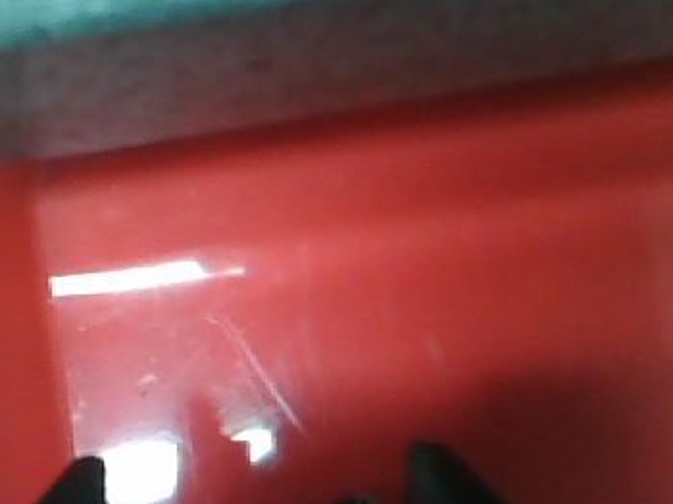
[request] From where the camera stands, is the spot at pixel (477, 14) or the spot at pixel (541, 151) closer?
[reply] The spot at pixel (477, 14).
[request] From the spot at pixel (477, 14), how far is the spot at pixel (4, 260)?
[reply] Around 97 mm.
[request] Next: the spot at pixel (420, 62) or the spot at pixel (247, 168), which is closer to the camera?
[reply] The spot at pixel (420, 62).
